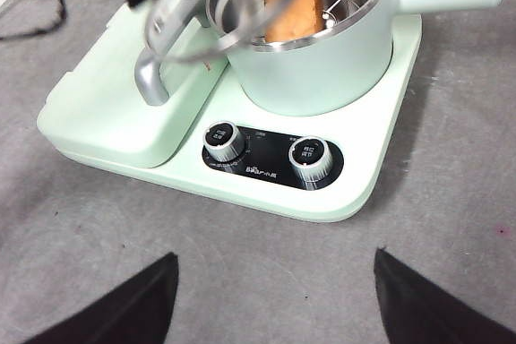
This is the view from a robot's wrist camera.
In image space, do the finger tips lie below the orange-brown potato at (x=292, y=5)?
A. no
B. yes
B.
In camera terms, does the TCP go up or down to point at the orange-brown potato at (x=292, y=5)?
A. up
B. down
A.
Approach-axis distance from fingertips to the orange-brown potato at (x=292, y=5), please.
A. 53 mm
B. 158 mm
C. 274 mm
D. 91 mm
C.
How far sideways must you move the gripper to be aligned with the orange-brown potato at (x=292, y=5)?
Right 15 mm.
